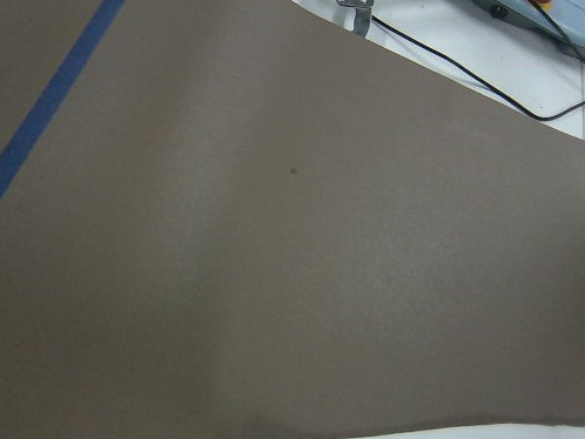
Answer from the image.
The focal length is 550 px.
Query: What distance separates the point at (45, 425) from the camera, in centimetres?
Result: approximately 19.1 centimetres
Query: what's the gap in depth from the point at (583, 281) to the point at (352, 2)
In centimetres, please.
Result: approximately 16.3 centimetres
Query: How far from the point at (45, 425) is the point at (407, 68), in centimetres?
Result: approximately 28.2 centimetres
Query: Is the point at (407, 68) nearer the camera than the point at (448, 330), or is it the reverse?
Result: the point at (448, 330)
